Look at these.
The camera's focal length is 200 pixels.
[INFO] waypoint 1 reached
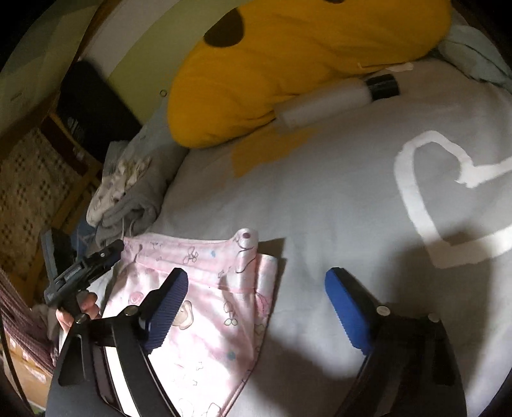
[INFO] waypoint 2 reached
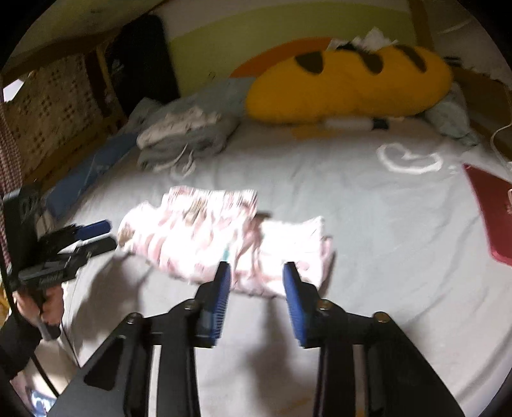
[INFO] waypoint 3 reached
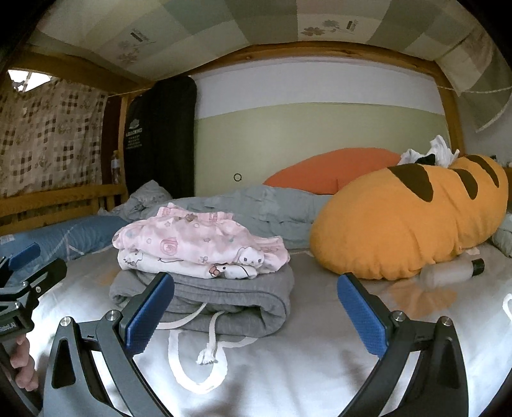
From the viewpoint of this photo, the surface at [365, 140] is 30.1 inches away.
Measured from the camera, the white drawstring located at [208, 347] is 7.4 inches away.
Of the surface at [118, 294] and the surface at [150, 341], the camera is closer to the surface at [150, 341].
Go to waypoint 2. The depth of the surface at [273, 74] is 16.5 inches.
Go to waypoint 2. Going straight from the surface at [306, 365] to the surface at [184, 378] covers 4.7 inches.
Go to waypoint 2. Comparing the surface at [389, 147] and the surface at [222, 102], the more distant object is the surface at [222, 102].
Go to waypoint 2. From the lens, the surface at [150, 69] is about 31.9 inches away.
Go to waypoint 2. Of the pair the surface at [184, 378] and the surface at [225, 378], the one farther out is the surface at [225, 378].
